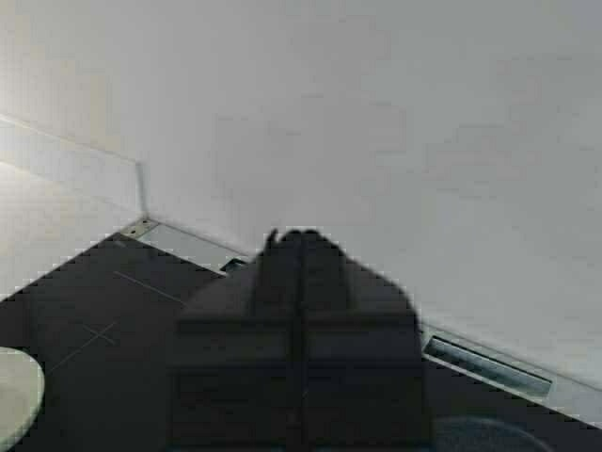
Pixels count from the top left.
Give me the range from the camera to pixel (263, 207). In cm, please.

I'd estimate 87.1 centimeters.

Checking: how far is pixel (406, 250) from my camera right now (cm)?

Around 77.2 centimeters.

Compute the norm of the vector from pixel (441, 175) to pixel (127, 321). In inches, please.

My estimate is 18.0 inches.

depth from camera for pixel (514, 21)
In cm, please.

About 57.2 centimeters.

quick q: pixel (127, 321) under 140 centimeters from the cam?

yes

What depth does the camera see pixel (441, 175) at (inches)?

Roughly 27.4 inches.

